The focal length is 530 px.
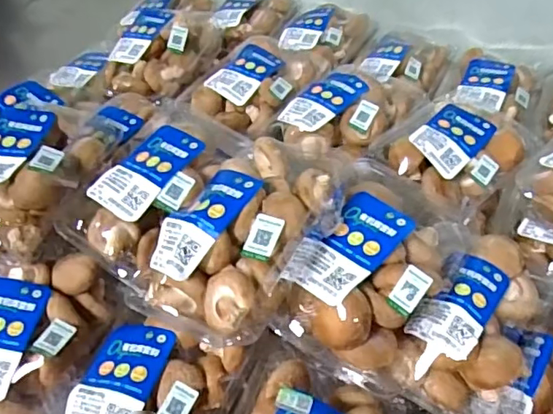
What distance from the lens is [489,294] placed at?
0.447 meters

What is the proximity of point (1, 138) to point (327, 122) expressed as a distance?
1.051 feet

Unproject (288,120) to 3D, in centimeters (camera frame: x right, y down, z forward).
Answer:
(1.3, -9.5, 58.6)

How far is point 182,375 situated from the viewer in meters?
0.415

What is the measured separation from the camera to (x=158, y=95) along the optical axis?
0.681 metres

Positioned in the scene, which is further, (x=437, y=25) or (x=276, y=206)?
(x=437, y=25)

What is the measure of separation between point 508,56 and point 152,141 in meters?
0.574

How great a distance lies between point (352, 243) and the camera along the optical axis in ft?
1.370

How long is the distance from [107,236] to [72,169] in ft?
0.308

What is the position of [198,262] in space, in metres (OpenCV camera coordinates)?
(-0.055, 0.039, 0.375)

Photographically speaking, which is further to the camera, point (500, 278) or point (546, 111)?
point (546, 111)

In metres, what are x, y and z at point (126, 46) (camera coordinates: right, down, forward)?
(-0.198, -0.212, 0.706)

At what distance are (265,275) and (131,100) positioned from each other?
35.1 centimetres

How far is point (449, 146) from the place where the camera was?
0.550 meters

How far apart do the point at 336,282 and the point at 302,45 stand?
494 mm

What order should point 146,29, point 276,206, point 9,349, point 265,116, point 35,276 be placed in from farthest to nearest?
1. point 146,29
2. point 265,116
3. point 35,276
4. point 9,349
5. point 276,206

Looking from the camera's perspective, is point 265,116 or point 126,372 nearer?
point 126,372

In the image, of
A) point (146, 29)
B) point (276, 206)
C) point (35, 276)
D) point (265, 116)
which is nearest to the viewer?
point (276, 206)

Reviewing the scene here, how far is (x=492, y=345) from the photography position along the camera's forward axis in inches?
17.06

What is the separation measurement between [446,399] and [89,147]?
1.307ft

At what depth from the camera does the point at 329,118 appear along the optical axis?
576 mm

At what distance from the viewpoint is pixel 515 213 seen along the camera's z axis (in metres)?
0.595

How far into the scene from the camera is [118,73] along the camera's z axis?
0.697 meters
